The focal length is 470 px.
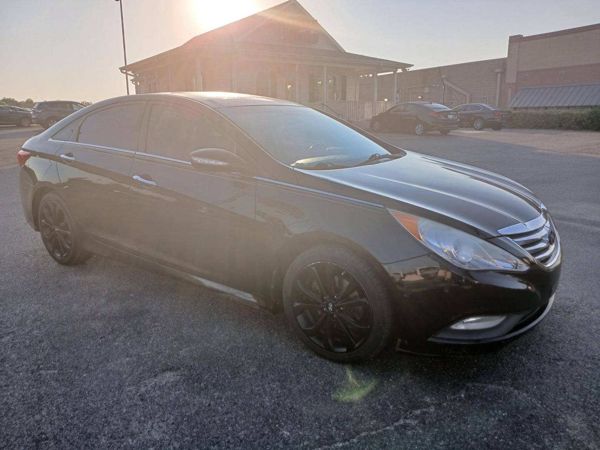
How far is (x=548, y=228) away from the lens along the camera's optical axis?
9.30ft

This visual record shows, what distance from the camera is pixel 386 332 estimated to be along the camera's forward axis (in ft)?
8.21

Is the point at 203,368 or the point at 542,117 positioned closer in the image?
the point at 203,368

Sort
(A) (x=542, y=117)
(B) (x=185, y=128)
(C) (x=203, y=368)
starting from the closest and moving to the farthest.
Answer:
(C) (x=203, y=368)
(B) (x=185, y=128)
(A) (x=542, y=117)

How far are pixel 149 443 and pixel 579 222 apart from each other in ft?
18.1

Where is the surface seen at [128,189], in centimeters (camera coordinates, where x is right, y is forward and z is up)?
(-130, 357, 27)

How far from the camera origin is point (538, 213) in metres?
2.88

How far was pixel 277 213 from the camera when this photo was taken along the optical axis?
9.19 ft

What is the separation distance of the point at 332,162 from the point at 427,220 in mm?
1007

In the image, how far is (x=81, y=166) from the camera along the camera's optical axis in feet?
13.0

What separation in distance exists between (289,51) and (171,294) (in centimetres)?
2208

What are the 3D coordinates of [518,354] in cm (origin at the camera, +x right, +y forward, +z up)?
(130, 279, -77)

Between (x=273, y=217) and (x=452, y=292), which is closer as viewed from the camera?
(x=452, y=292)

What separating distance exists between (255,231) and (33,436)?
1514 millimetres

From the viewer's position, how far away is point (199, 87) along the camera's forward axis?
71.6 feet

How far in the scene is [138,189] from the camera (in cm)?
350

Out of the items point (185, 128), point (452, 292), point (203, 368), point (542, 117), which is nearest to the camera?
point (452, 292)

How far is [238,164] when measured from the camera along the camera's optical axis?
2961mm

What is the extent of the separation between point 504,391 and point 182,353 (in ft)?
6.06

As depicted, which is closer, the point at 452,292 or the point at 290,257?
the point at 452,292

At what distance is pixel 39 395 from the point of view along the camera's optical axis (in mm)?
2469

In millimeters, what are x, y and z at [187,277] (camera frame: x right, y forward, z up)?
(-794, 3328, -370)

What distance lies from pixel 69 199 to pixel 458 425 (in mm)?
3514
